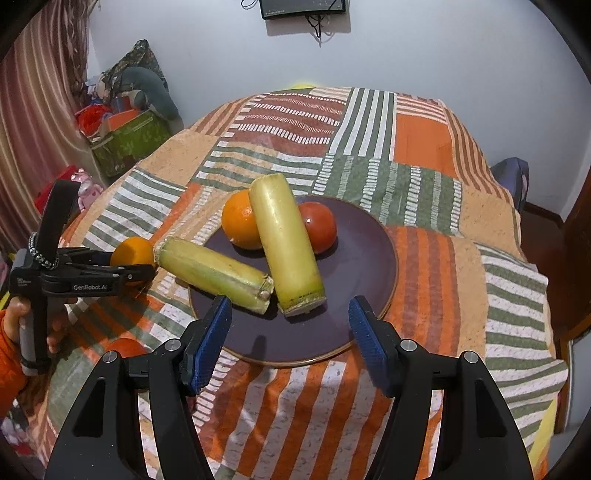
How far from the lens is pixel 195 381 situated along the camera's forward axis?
6.2 cm

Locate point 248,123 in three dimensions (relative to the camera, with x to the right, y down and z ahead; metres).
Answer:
(-0.076, -0.229, 0.384)

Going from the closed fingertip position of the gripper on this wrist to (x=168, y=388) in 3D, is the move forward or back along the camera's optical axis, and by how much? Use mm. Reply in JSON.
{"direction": "back", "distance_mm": 77}

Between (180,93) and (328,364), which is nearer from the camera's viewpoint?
(328,364)

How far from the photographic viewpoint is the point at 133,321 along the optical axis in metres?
0.189

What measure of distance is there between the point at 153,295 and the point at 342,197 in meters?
0.264

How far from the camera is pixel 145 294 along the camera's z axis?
0.210m

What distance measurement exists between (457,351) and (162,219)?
395 millimetres

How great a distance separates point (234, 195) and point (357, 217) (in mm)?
130

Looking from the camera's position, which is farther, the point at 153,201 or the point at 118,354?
the point at 153,201

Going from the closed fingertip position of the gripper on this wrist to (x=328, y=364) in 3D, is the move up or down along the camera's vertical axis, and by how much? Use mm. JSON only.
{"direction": "down", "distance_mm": 47}

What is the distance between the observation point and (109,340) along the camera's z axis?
17.5 centimetres

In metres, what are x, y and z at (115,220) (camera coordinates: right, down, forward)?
(-0.277, -0.039, 0.287)

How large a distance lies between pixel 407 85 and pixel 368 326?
1230mm

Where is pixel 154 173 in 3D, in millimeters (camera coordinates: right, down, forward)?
(-239, -127, 341)

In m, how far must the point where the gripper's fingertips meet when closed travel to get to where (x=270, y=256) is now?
0.053

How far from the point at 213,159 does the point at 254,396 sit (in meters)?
0.361

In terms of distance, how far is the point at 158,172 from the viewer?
0.344 meters

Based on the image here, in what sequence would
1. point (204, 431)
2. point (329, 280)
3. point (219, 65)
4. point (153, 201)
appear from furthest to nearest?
point (219, 65) → point (153, 201) → point (329, 280) → point (204, 431)

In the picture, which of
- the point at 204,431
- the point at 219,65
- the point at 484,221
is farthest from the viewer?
the point at 219,65

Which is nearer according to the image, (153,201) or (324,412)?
(324,412)

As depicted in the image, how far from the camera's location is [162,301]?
20.2 cm

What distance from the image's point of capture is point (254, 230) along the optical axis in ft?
0.681

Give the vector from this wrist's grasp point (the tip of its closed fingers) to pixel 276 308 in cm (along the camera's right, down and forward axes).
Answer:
(-1.2, 1.7, 5.9)

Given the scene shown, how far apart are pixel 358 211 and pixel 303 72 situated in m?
1.093

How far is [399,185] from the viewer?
28.2cm

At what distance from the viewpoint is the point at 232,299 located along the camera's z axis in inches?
6.72
